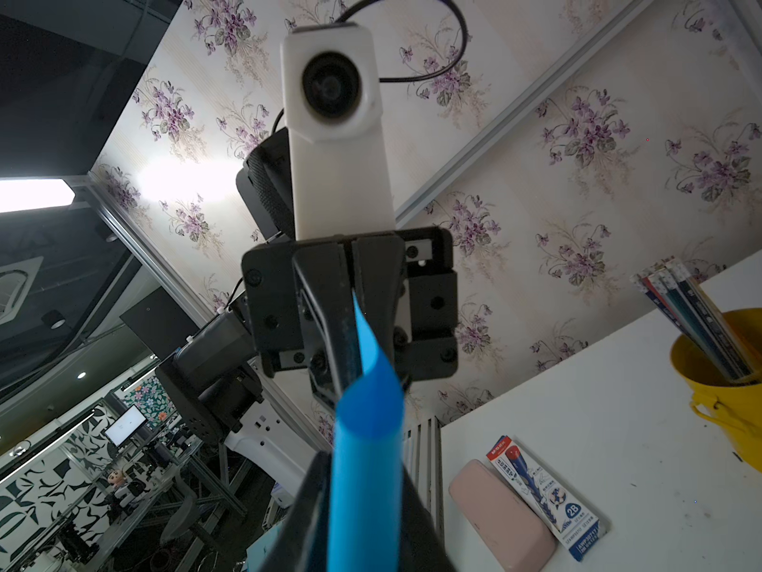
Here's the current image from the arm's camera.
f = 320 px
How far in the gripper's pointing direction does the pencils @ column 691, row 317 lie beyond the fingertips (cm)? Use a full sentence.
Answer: In the gripper's forward direction, the gap from the tips to the pencils @ column 691, row 317 measures 20.1 centimetres.
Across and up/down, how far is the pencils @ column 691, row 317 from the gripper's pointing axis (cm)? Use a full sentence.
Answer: To center the pencils @ column 691, row 317 on the tool axis, the gripper moves 32.6 centimetres right and 7.6 centimetres down.
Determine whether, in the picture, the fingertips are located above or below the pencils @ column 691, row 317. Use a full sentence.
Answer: The fingertips appear below the pencils @ column 691, row 317 in the picture.
